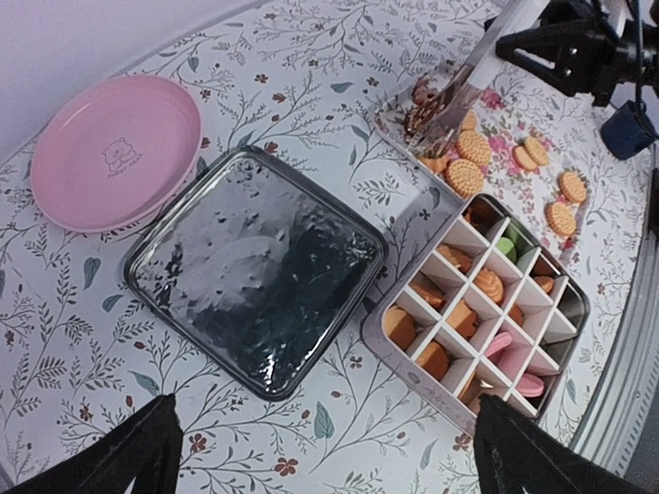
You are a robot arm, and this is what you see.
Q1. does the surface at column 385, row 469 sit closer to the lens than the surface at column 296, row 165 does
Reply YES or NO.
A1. YES.

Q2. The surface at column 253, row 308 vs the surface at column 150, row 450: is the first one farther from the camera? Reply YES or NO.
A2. YES.

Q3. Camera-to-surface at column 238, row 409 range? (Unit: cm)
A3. 26

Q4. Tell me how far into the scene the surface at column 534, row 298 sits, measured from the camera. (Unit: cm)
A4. 30

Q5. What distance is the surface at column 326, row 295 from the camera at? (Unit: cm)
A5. 31

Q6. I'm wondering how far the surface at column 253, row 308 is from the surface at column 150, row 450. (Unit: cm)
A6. 22

